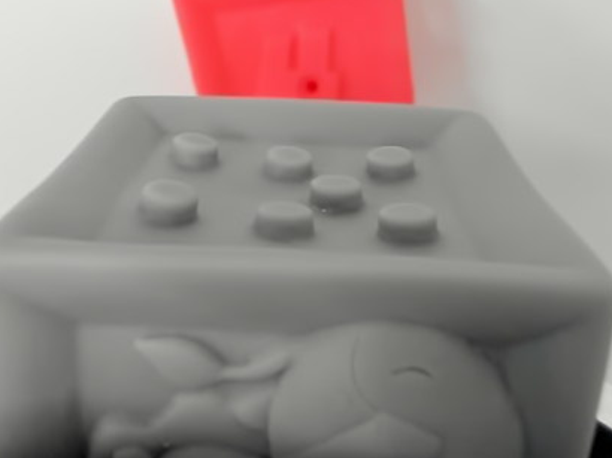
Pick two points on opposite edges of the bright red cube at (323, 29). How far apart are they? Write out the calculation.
Physical size ~ 5.5 cm
Endpoints: (184, 44), (407, 20)
Size in pixels = sqrt((407 - 184)**2 + (44 - 20)**2) = 224 px
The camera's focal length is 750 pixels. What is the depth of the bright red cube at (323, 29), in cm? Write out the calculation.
Depth = focal length * physical size / size in pixels = 750 * 5.5 / 224 = 18.4 cm
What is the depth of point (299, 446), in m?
0.071
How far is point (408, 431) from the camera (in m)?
0.070
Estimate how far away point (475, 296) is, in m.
0.069
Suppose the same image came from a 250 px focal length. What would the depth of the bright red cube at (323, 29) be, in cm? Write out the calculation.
Depth = focal length * physical size / size in pixels = 250 * 5.5 / 224 = 6.1 cm
